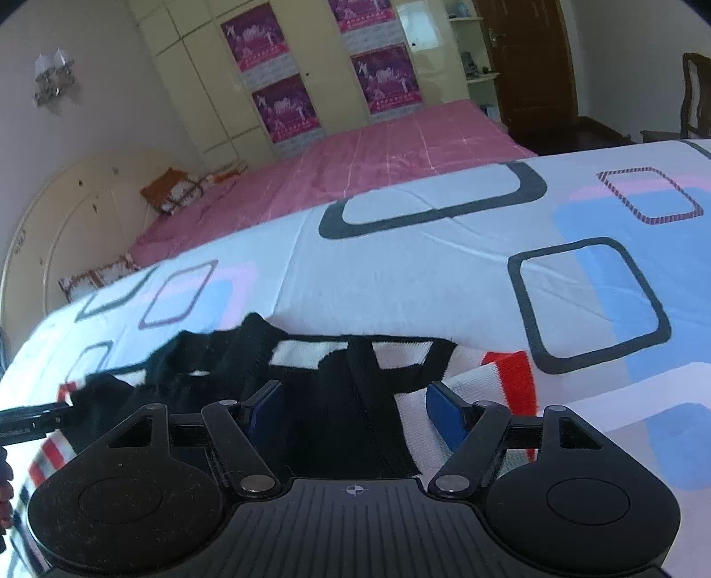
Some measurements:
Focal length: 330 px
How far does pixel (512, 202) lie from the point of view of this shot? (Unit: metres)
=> It's 0.29 m away.
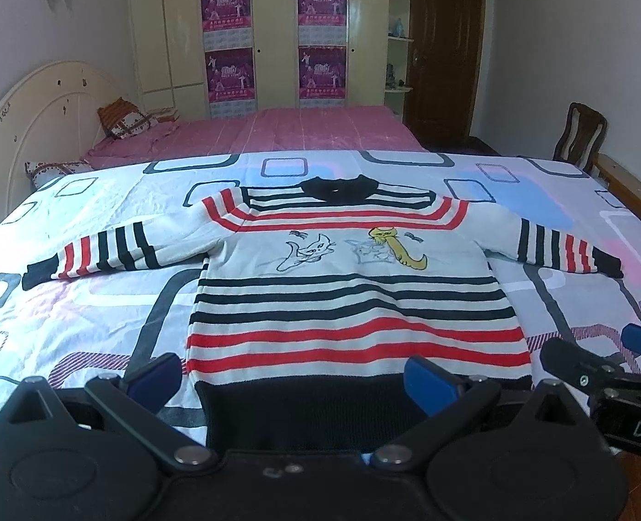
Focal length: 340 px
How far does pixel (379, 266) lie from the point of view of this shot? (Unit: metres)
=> It's 0.49 m away.
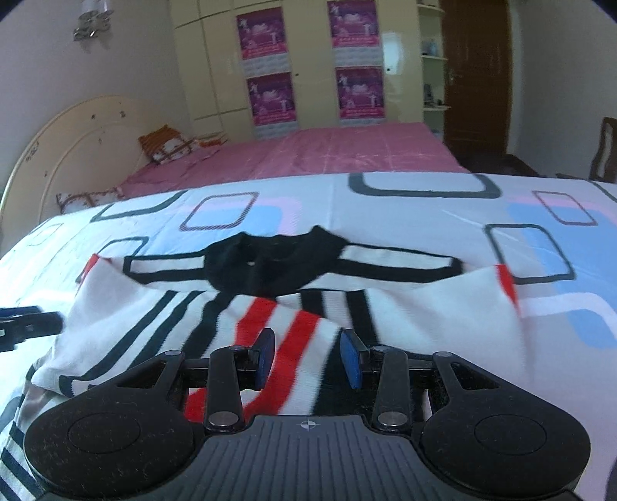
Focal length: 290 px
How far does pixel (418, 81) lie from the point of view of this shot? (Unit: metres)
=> It's 1.91 m away.
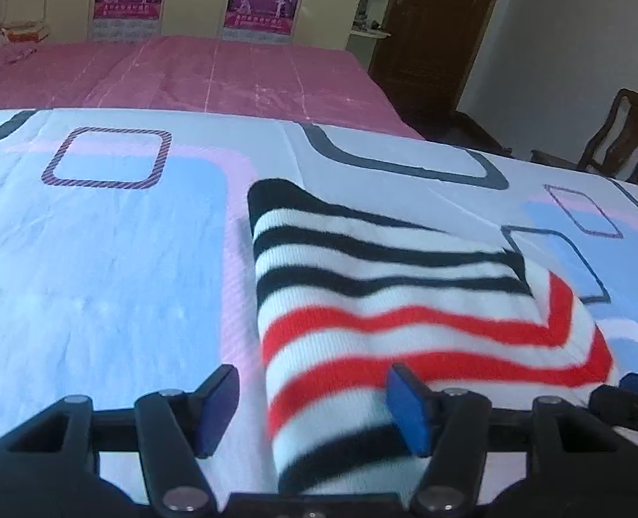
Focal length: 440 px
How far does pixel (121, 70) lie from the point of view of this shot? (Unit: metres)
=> It's 1.21 m away.
